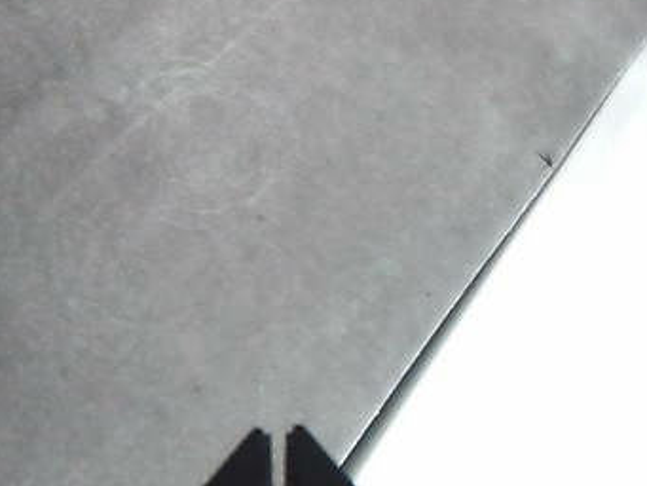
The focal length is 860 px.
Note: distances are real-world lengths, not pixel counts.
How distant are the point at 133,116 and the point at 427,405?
0.163m

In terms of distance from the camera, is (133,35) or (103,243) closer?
(103,243)

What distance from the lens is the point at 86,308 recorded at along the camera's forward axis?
0.300m

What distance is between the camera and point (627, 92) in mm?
459

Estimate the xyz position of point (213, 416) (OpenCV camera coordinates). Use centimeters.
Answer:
(-4.0, 6.3, 30.9)

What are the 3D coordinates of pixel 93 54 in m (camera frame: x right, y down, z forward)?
(-0.089, -0.073, 0.329)

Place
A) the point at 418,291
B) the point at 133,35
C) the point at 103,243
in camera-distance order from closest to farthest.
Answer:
the point at 103,243
the point at 133,35
the point at 418,291

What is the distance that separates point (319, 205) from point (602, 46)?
20.0cm

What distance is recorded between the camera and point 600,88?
0.450m

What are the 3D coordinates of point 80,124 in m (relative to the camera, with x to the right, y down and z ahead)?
(-0.091, -0.044, 0.319)

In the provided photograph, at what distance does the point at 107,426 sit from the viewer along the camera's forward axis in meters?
0.292

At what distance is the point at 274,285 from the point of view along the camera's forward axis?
335 mm

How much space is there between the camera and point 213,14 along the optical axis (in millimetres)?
359

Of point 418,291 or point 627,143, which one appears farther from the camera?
point 627,143

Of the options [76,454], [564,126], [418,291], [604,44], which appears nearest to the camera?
[76,454]

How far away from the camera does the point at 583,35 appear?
456 mm

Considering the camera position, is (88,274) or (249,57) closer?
(88,274)

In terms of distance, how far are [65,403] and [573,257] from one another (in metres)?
0.241

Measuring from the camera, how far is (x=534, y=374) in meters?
0.377

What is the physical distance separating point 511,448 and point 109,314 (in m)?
0.175

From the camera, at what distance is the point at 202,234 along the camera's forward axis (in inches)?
12.91

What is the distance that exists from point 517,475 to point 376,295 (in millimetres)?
94

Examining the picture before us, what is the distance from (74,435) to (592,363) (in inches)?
9.08
